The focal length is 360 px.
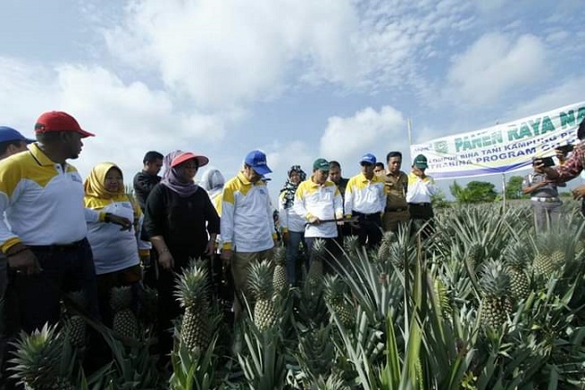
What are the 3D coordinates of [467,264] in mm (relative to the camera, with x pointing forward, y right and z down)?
(2100, 1027, 406)

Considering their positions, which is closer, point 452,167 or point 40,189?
point 40,189

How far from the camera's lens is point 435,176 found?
403 inches

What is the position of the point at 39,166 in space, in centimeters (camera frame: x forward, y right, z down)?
(238, -169, -19)

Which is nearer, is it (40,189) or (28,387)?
(28,387)

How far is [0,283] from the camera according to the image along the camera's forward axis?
2.38 m

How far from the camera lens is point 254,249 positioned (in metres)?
3.81

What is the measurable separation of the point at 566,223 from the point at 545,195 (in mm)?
3651

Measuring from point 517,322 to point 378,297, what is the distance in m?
0.84

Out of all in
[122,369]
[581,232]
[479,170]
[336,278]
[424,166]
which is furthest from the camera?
[479,170]

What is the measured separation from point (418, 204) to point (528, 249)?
10.6 ft

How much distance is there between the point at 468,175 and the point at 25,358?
10.1 meters

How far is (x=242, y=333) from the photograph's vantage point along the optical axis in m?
2.36

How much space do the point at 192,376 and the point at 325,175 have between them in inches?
158

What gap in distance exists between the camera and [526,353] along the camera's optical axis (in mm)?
1798

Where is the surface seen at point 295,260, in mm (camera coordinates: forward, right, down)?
(5680, 50, 1042)

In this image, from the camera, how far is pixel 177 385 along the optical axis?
1604 mm

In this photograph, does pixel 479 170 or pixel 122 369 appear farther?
pixel 479 170

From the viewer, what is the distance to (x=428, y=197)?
20.6ft

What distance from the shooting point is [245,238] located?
3.80 metres

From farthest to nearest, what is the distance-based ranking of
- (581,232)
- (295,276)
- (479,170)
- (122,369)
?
1. (479,170)
2. (295,276)
3. (581,232)
4. (122,369)

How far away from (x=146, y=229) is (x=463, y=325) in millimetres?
2543

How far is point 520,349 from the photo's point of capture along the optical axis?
1905 mm
